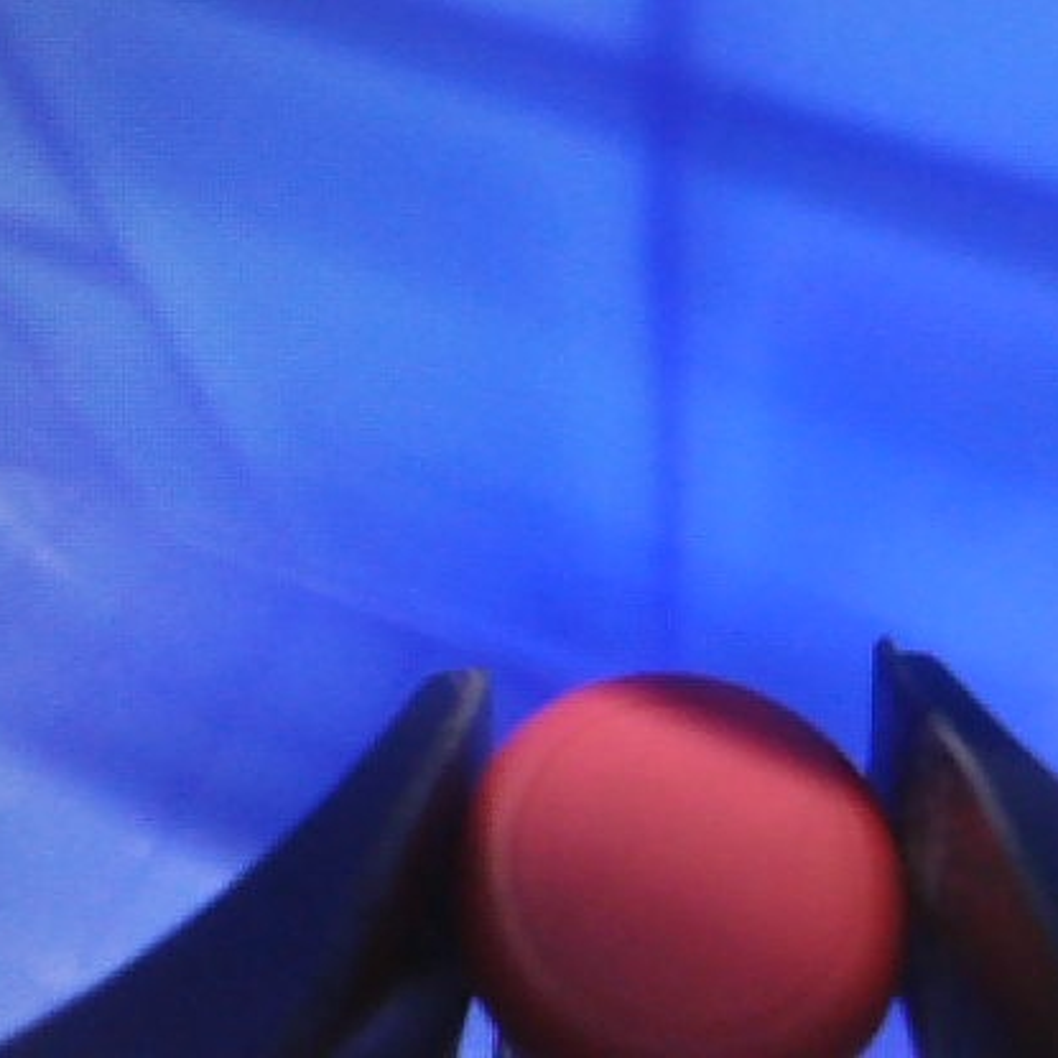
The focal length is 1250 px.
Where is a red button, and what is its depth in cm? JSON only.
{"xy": [684, 891], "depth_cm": 9.6}
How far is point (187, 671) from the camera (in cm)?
18.9
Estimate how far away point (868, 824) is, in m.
0.101
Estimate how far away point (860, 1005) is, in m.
0.093
